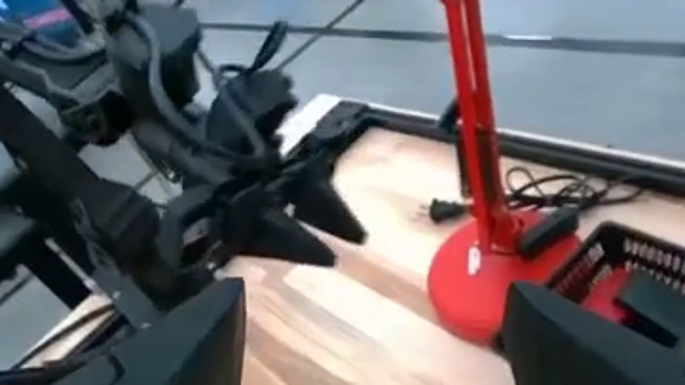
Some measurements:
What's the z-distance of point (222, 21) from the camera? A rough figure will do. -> 4.77 meters.
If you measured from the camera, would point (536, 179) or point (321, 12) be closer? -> Point (536, 179).
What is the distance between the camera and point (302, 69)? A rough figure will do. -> 3.47 meters.
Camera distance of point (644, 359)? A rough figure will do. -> 0.07 meters.
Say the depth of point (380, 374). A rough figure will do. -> 0.57 meters.
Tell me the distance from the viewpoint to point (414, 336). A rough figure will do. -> 0.59 meters.
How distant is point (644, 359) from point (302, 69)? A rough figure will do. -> 3.48 meters.
